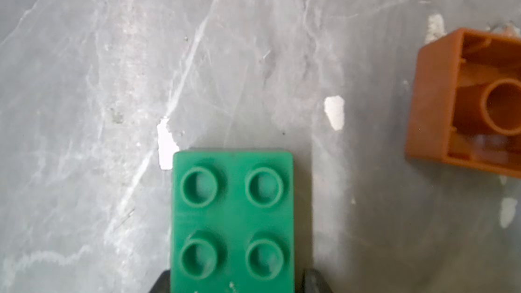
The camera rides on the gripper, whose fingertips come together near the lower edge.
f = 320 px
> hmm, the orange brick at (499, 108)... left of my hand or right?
right
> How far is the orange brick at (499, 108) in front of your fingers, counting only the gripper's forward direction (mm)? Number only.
15
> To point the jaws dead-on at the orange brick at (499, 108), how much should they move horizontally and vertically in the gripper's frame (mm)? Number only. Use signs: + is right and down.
[72, -49]
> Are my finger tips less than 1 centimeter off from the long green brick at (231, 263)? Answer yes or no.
No.
